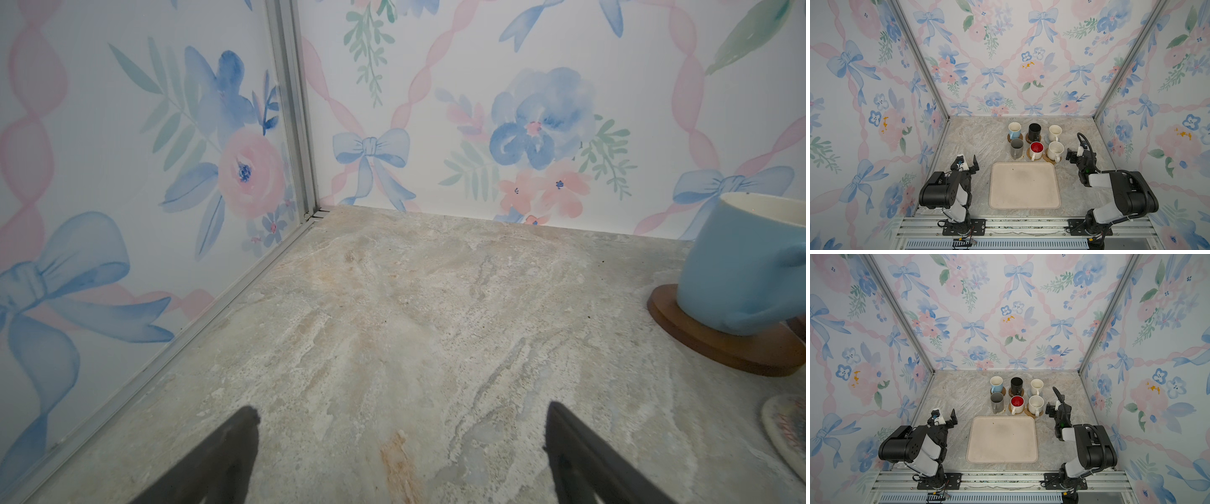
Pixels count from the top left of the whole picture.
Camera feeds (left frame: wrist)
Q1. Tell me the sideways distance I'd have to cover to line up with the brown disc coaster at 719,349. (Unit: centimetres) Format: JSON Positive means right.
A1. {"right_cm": 28.6}

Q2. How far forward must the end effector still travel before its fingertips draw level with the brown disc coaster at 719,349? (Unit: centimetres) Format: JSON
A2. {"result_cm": 12.3}

